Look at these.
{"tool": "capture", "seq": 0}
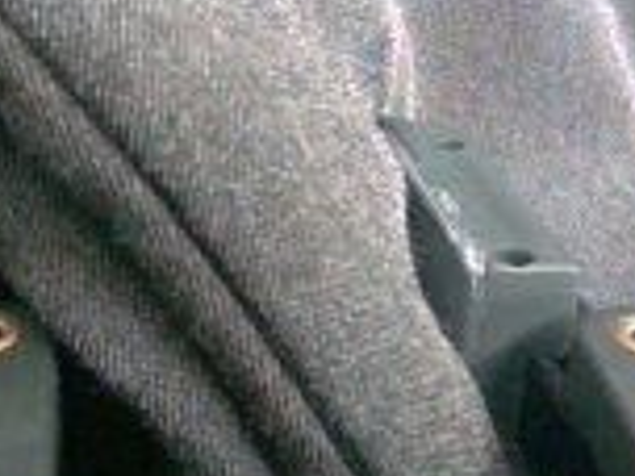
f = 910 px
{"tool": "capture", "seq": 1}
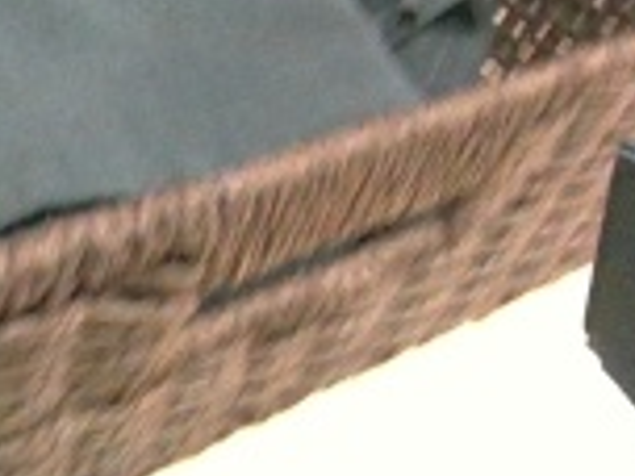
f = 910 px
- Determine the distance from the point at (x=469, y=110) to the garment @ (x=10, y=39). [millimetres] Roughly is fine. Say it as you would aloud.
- one hundred fifty-five millimetres
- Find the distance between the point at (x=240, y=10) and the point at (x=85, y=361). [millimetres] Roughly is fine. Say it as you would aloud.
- one hundred seventy-one millimetres
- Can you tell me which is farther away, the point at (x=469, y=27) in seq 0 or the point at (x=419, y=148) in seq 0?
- the point at (x=469, y=27) in seq 0
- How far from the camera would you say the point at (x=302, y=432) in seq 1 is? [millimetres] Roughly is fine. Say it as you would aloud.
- two hundred sixty-four millimetres
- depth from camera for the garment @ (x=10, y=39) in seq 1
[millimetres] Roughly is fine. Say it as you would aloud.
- two hundred sixty-six millimetres
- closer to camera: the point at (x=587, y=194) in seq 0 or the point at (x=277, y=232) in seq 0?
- the point at (x=277, y=232) in seq 0
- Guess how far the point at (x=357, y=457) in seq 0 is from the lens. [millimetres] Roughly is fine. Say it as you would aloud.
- seventy-three millimetres
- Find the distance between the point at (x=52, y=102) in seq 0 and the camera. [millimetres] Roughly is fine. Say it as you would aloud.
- sixty-six millimetres
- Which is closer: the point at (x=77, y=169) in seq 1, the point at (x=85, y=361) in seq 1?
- the point at (x=85, y=361) in seq 1
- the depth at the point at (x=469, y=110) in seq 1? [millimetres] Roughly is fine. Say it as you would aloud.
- one hundred eighty millimetres
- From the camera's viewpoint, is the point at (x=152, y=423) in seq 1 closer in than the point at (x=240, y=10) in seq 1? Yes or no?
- yes
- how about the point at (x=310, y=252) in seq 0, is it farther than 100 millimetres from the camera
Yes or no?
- no
